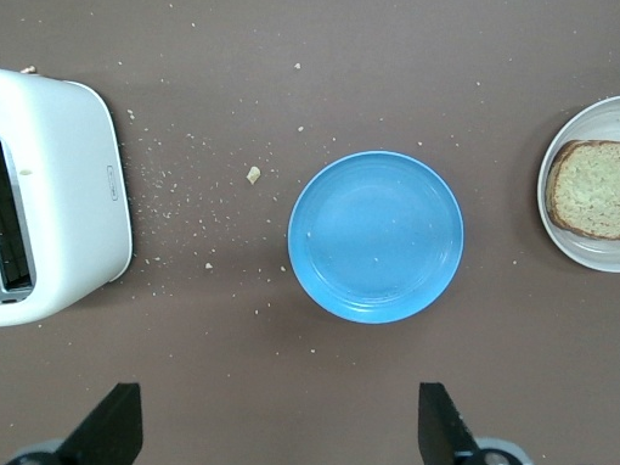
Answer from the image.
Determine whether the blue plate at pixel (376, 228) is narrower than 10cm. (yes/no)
no
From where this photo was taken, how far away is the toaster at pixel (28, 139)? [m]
approximately 0.382m
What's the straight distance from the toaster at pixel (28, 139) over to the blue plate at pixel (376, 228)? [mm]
approximately 355mm
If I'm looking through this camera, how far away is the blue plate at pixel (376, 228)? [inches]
approximately 21.5in
